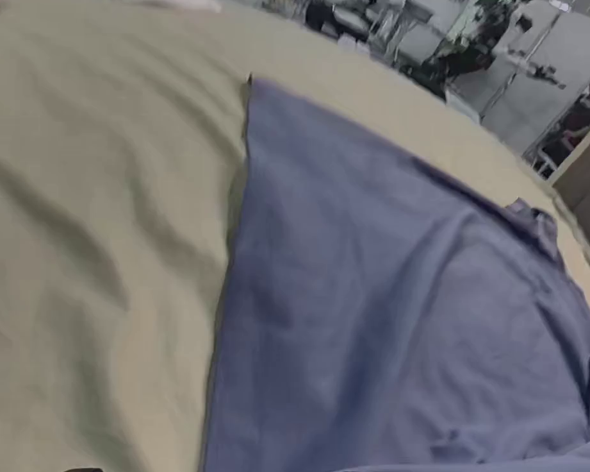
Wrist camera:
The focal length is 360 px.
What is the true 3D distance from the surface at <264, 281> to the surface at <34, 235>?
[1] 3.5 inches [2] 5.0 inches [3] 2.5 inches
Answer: [2]
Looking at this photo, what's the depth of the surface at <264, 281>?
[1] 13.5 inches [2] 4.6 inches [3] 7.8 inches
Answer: [3]
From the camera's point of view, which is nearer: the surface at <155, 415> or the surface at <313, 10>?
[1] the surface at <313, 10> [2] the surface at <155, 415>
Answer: [2]
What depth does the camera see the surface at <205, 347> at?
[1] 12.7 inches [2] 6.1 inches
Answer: [2]
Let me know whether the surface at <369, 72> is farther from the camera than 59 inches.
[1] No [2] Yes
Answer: [1]
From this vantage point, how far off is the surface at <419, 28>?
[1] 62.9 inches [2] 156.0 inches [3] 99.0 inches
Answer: [2]
